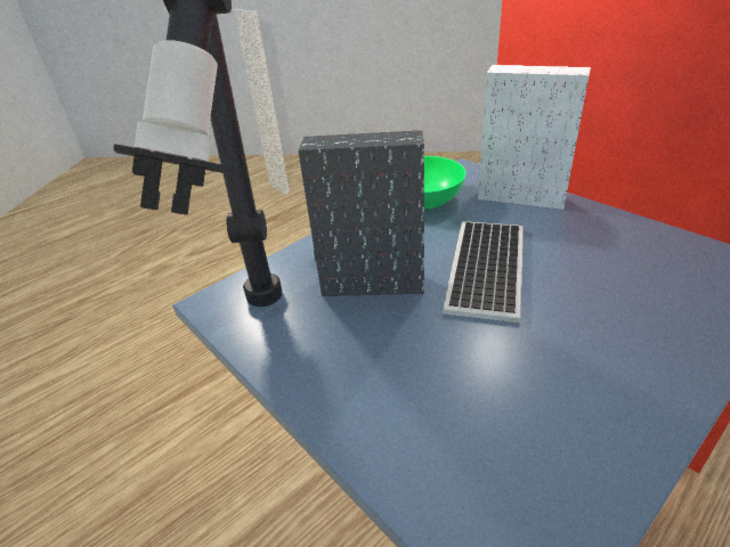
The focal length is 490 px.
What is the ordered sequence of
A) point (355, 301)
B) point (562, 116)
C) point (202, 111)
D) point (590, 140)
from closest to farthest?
point (202, 111) → point (355, 301) → point (562, 116) → point (590, 140)

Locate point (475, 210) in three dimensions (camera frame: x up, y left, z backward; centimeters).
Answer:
(14.8, -25.7, -114.7)

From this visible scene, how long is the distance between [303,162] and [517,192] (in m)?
0.58

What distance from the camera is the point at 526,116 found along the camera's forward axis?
1033mm

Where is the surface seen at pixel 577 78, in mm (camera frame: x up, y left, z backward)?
(380, -413, -955)

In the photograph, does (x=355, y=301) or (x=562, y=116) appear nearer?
(x=355, y=301)

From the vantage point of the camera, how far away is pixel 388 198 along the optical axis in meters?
0.80

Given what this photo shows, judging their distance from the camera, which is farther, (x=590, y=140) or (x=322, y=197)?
(x=590, y=140)

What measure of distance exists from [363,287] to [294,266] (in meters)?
0.18

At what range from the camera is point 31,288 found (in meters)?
2.48

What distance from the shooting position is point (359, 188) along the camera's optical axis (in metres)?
0.79

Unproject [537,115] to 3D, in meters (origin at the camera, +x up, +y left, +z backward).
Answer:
(0.329, -0.359, -1.023)

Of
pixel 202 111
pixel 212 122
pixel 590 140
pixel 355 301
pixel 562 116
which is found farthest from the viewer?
pixel 590 140

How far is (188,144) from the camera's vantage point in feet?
1.58

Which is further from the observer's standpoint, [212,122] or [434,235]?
[434,235]

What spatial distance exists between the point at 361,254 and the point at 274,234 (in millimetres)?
1937

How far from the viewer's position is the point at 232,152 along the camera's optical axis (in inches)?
30.25

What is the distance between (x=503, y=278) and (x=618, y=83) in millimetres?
601

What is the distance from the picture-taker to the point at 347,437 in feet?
2.22

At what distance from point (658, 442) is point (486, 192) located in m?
0.68

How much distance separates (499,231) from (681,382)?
0.44 m

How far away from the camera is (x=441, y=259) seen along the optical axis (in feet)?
3.28

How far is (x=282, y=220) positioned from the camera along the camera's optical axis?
2.85 m
